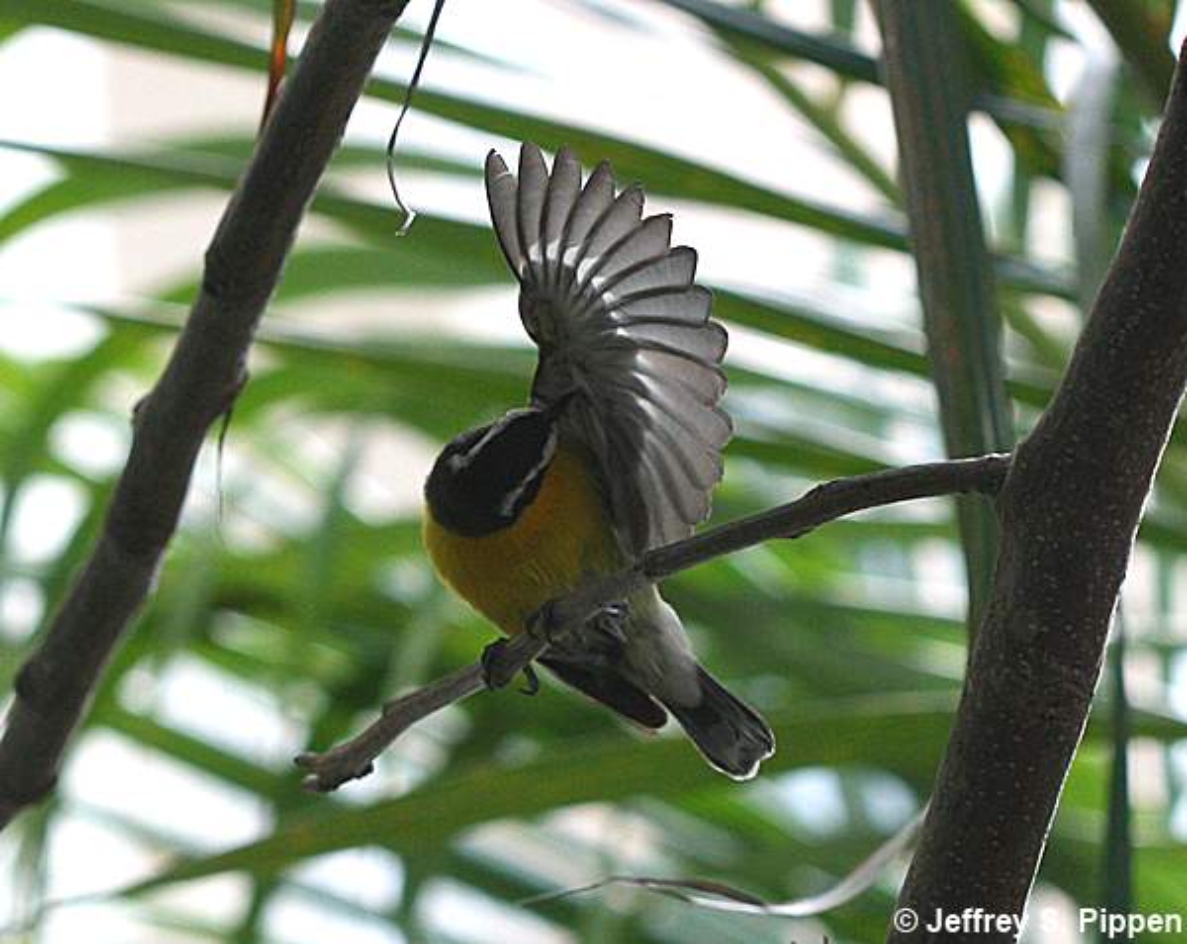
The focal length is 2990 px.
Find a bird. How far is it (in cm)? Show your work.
Location: (596, 446)
Opposite edges: (566, 149), (632, 719)
Size in pixels = sqrt((632 - 566)^2 + (719 - 149)^2) = 574 px
Real size: about 13.5 cm
Distance from the camera = focal length * real size / size in pixels = 2990 * 13.5 / 574 = 70.3 cm
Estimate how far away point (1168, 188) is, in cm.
47.5
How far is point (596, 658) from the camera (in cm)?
80.8
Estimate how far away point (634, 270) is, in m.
0.62
